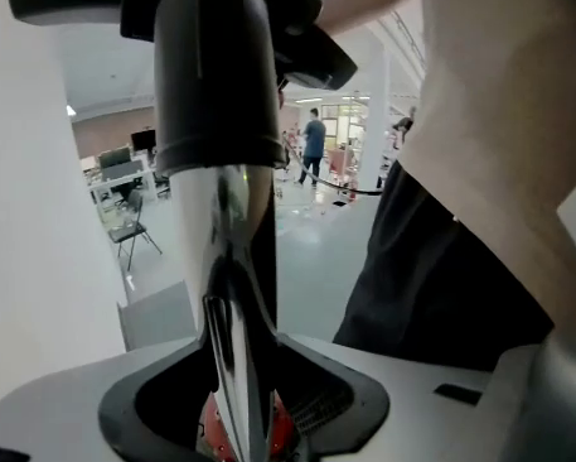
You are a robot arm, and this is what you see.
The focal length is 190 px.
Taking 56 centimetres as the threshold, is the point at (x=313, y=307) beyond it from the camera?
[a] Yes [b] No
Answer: [a] Yes
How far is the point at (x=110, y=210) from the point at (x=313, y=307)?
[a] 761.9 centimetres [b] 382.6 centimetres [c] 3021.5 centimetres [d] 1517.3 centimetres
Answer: [b] 382.6 centimetres
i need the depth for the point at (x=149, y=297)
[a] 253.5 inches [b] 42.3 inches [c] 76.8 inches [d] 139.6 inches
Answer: [b] 42.3 inches
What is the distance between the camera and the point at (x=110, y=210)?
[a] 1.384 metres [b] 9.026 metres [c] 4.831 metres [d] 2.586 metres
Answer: [d] 2.586 metres
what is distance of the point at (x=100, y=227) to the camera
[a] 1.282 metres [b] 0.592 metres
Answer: [a] 1.282 metres
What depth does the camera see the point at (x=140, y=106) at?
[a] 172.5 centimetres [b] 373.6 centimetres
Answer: [b] 373.6 centimetres
